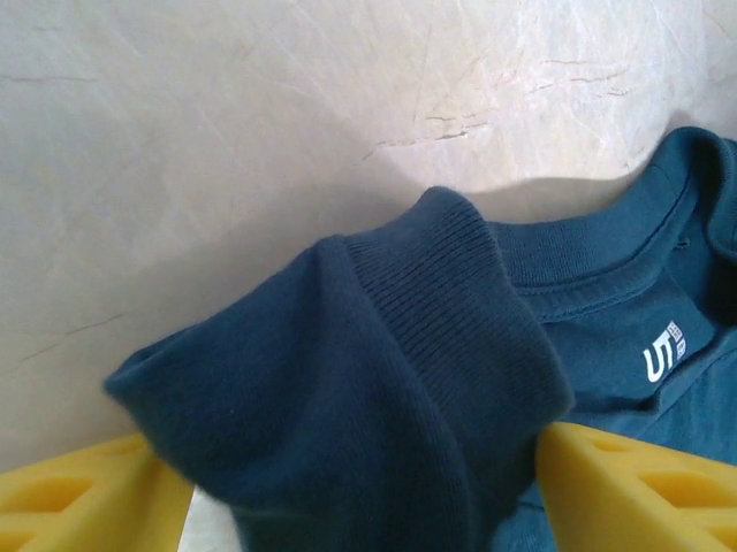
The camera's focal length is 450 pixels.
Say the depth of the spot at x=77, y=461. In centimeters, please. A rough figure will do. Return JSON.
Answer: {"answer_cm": 7}
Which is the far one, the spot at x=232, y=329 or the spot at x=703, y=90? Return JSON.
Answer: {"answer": "spot at x=703, y=90"}
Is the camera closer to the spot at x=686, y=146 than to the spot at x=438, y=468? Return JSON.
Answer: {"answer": false}
